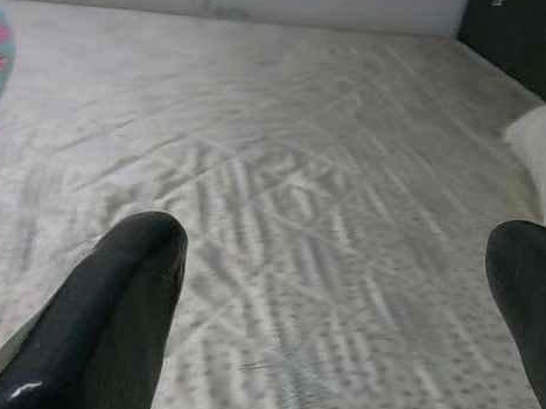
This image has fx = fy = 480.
- Which is closer: pixel 195,80, pixel 233,383? Format: JSON
- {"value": "pixel 233,383"}
- Depth reading at pixel 68,106 (mm)? Format: JSON
- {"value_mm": 832}
- Camera-to-pixel 470,167 range (mm)? Format: JSON
- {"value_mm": 861}
- How far is pixel 68,106 away from pixel 195,80 (mm)? Format: JSON
- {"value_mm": 259}
- How far off is pixel 517,265 from pixel 96,33 (mm)? Format: JSON
- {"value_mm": 1195}
- Pixel 35,33 is how far from pixel 233,383 (mm)? Format: JSON
- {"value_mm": 957}
- What depth would a depth sensor at the camera report for pixel 517,265 (mm)? Format: JSON
- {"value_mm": 87}
